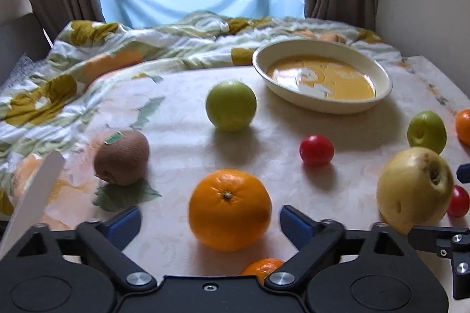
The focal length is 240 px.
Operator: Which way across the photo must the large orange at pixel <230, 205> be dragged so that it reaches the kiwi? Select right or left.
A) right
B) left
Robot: B
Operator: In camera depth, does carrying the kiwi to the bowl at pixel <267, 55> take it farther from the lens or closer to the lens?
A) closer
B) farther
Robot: B
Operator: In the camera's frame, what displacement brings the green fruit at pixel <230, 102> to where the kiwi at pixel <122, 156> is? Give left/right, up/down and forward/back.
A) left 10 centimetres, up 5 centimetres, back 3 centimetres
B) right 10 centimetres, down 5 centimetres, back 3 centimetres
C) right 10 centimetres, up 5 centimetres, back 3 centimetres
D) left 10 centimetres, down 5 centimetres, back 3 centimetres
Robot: D
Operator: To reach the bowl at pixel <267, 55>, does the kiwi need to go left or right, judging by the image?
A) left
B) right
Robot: B
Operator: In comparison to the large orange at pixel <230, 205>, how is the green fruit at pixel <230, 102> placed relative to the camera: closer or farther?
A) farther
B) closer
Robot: A
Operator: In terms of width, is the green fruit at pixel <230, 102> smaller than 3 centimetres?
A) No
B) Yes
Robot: A
